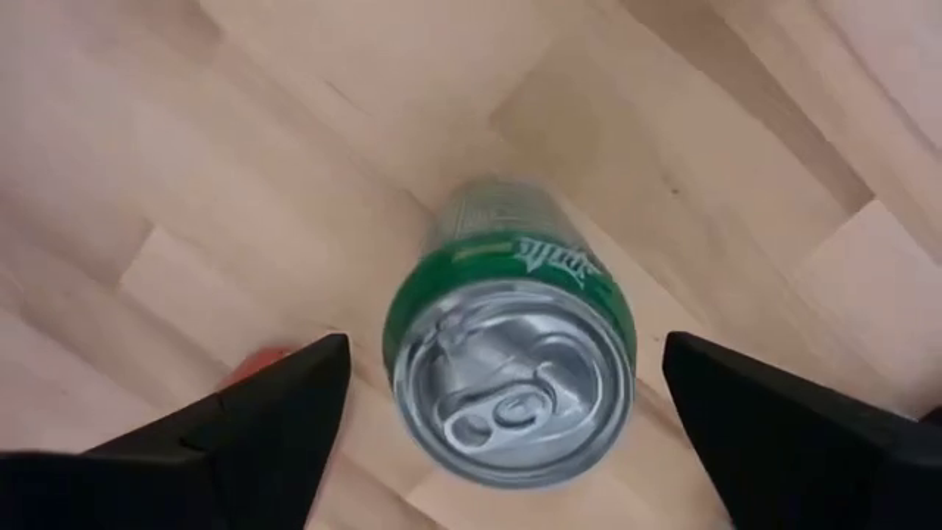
Would you say the green can located at (511, 370) is less than 1 inch from the gripper's fingertips?
Answer:
Yes
